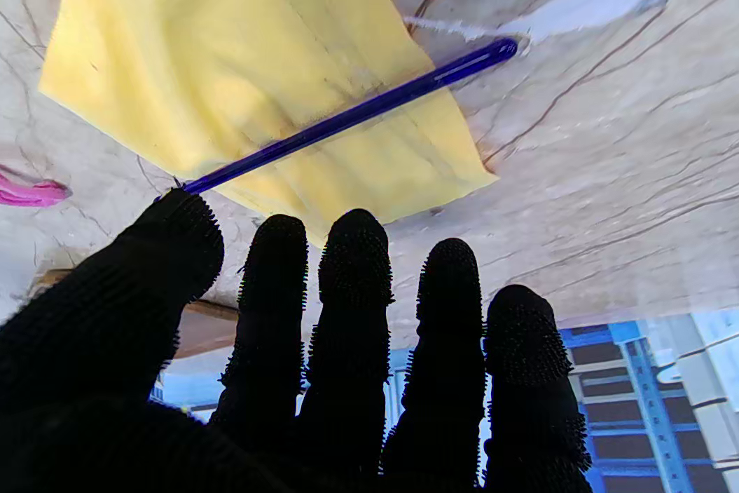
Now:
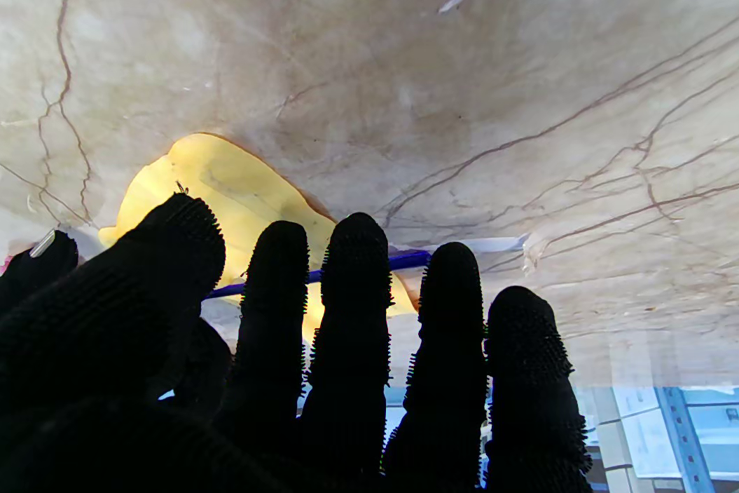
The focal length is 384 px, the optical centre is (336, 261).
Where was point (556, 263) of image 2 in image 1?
[696, 37]
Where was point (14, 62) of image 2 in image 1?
out of view
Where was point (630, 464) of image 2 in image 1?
[723, 398]
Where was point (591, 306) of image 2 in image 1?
[717, 143]
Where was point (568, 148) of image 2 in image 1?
out of view
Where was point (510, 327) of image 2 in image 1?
on the gripper
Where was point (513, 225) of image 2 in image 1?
out of view
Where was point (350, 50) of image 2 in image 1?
out of view
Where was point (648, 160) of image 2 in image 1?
out of view
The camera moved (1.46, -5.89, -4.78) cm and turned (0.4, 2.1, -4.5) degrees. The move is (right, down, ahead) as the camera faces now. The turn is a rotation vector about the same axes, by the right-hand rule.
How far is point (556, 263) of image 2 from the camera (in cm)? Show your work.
Same point in image 1: (696, 37)
Lens distortion: too large to triangulate
Estimated depth ~ 16.7 cm
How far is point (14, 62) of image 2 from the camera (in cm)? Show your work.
Same point in image 1: out of view, so can't triangulate
Estimated depth ~ 9.6 cm
